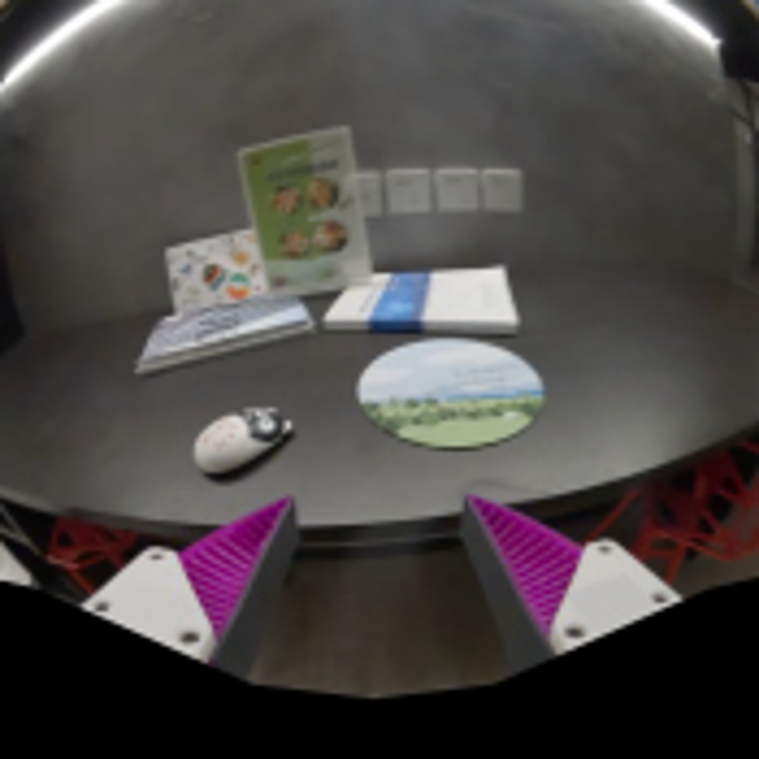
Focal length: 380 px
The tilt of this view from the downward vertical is 58°.
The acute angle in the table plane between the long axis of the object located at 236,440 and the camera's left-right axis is 44°.
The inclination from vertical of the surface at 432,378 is 89°.
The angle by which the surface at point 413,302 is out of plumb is 89°.
